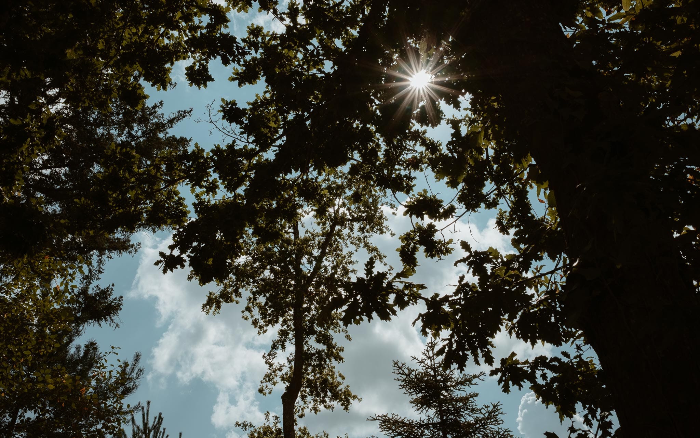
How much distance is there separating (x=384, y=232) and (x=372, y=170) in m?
12.3

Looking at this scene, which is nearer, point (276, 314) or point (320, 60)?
point (320, 60)

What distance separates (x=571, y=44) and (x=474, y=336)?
9.14 ft

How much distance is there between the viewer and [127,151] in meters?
6.16

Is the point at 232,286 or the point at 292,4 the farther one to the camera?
the point at 232,286

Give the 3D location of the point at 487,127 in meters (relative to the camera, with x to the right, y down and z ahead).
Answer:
(1.88, -1.25, 5.61)

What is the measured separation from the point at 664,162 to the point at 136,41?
7.78 m

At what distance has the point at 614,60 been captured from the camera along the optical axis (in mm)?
3424

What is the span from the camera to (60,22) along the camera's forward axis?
19.3 ft

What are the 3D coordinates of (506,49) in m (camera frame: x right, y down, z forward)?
(1.22, -1.32, 3.20)

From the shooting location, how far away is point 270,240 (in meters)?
6.79

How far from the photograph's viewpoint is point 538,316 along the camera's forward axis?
12.9 feet

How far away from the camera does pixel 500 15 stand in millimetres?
3330

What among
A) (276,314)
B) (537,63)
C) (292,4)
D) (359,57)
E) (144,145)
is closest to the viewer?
(537,63)

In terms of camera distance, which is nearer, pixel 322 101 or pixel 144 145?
pixel 322 101

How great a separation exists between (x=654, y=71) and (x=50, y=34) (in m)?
7.54

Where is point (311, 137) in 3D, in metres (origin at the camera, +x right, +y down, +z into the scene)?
(-0.55, -1.18, 5.91)

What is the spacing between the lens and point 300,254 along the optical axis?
1798 cm

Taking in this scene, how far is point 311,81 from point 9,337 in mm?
8505

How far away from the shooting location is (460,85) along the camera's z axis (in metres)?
5.36

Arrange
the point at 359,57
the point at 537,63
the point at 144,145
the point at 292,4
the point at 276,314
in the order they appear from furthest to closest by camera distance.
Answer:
the point at 276,314 > the point at 144,145 > the point at 292,4 > the point at 359,57 > the point at 537,63

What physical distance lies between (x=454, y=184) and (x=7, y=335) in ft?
31.7

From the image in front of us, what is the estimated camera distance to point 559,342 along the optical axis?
3.88m
